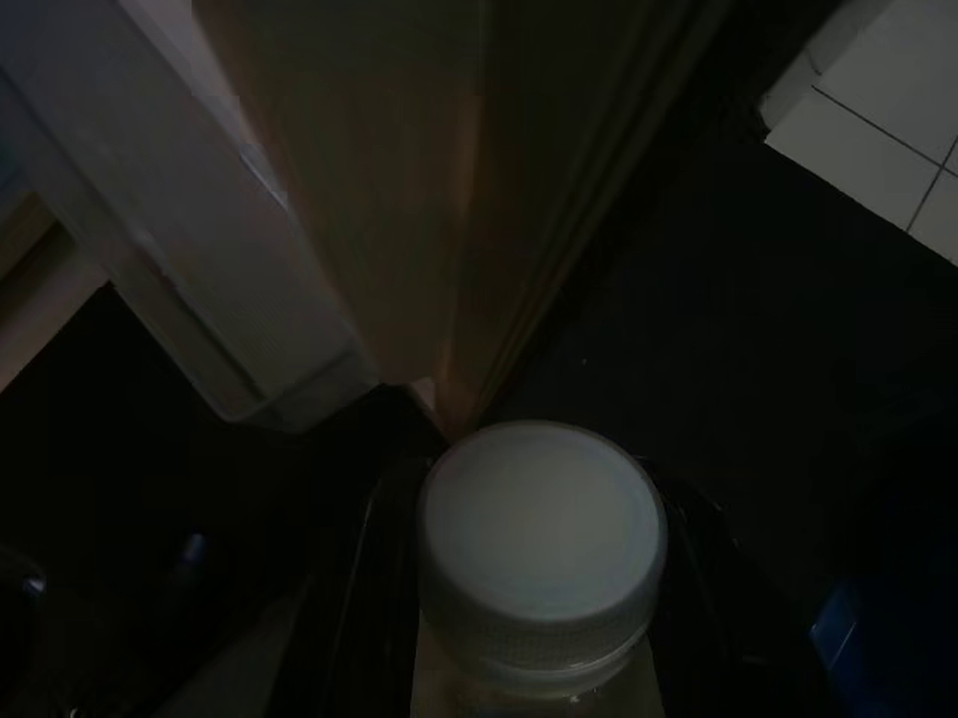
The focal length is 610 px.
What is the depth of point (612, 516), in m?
0.079
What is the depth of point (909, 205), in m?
0.768
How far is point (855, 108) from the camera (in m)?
0.787
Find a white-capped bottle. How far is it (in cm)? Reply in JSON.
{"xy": [542, 542], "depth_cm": 7.6}
